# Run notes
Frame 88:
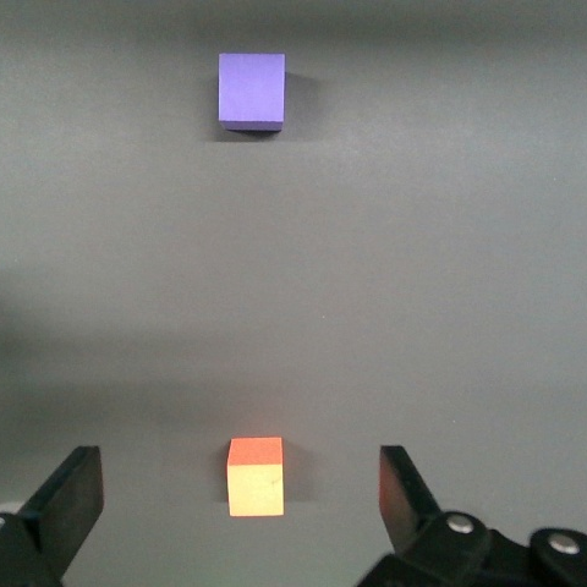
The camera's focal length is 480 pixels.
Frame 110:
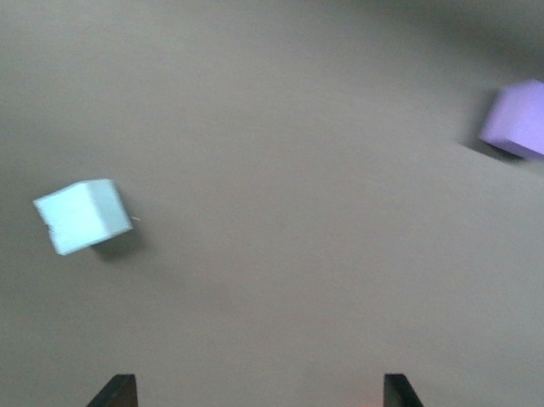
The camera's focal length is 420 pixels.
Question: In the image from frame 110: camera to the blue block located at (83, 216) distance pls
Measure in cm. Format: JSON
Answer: {"estimate_cm": 43.2}

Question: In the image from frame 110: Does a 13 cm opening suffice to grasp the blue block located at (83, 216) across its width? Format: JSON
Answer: {"estimate": true}

